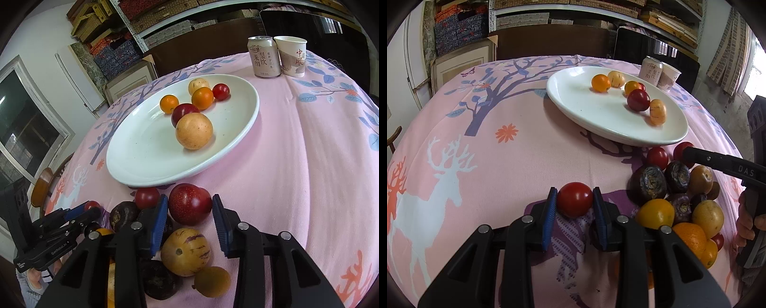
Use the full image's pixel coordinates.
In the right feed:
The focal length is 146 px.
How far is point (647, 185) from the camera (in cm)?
12.8
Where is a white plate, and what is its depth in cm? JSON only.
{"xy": [576, 104], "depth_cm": 22.2}
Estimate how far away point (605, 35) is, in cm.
78.8
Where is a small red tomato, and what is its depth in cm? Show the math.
Position in the image: (575, 198)
Edge pixels: (575, 181), (575, 218)
Size in the image = 218 - 181 = 37 px
Actual size ≈ 3.0 cm
Depth = focal length · actual size / size in the image = 146 · 3.0 / 37 = 11.8 cm
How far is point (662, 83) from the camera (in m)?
0.354
